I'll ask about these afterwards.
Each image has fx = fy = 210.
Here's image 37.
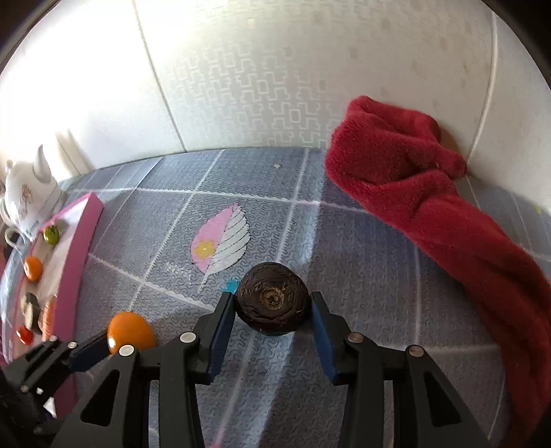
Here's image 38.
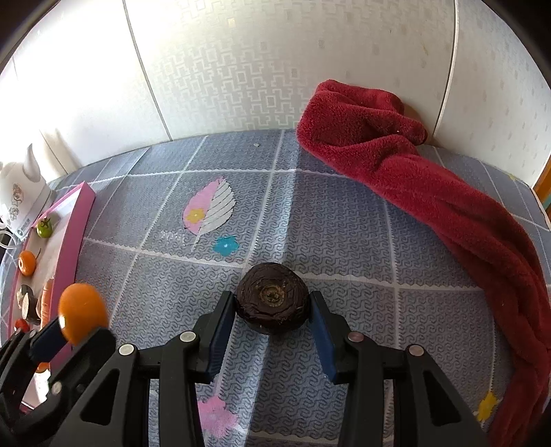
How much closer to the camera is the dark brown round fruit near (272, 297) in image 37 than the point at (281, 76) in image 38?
7.9cm
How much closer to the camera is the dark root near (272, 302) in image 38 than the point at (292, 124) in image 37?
10.4cm
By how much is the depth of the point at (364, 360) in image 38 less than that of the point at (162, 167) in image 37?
18.8cm
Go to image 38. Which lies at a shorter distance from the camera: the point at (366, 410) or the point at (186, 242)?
the point at (366, 410)
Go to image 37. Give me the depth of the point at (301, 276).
13.7cm
